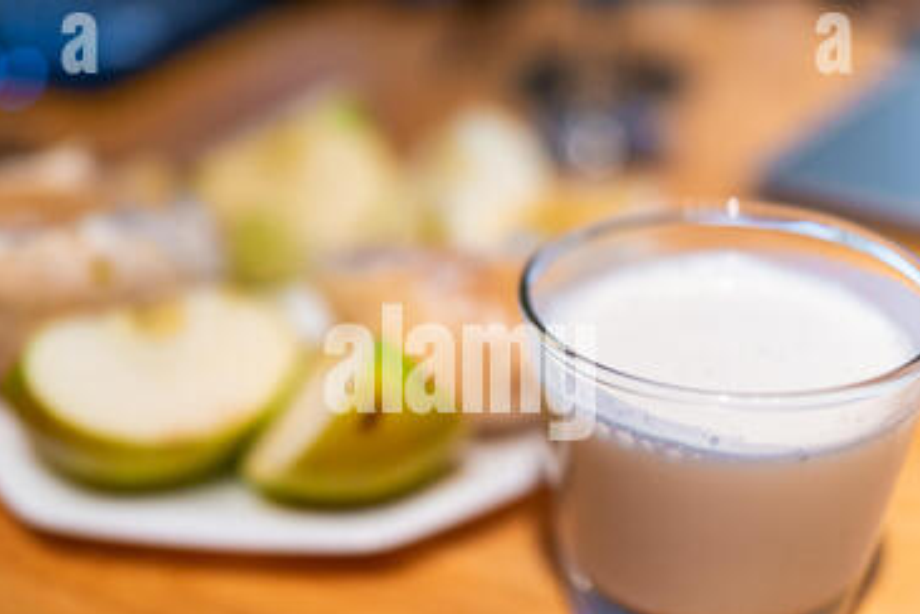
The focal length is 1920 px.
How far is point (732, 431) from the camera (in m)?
0.351
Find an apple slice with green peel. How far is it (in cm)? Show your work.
Position in the image: (154, 386)
Edge pixels: (23, 418), (305, 351)
Apparent span = √((305 - 23)² + (418 - 351)²) = 290 px
Real span ≈ 6.4 cm
Depth = focal length × real span / apparent span = 1920 × 6.4 / 290 = 42.4 cm
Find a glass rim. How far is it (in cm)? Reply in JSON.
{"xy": [765, 225], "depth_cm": 39.9}
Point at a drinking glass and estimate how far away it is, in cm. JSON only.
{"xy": [722, 466], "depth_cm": 35.4}
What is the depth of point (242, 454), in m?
0.432
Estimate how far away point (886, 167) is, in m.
0.562
